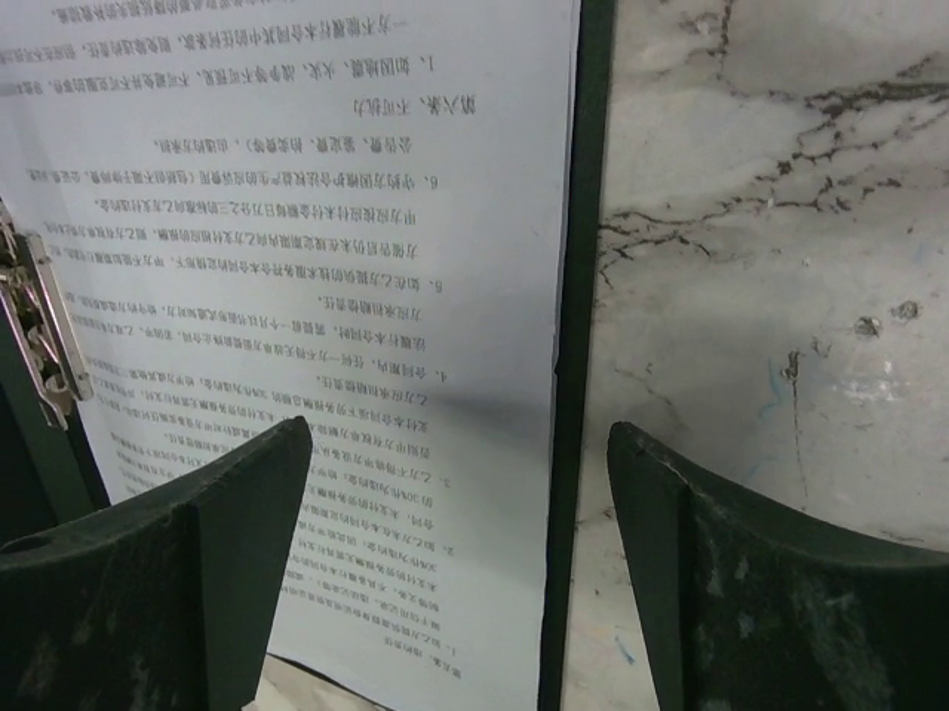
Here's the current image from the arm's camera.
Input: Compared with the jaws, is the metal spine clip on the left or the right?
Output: Left.
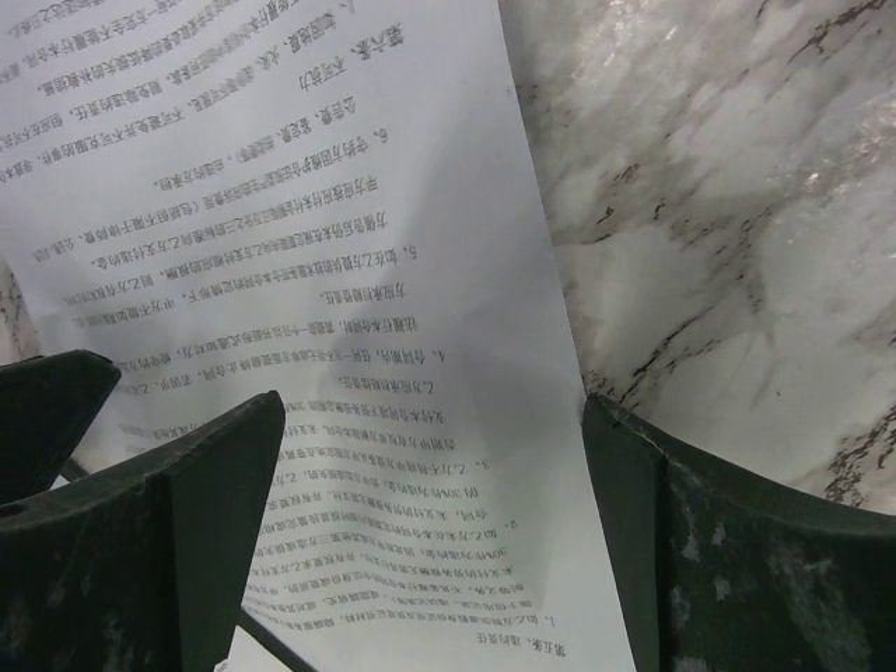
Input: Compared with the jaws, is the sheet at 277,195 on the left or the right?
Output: Left.
